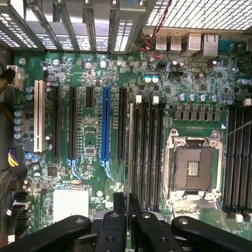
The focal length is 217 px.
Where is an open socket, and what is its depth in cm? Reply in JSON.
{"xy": [193, 167], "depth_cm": 28.2}
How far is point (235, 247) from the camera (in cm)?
8.0
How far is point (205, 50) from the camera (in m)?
0.245
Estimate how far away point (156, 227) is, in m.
0.096
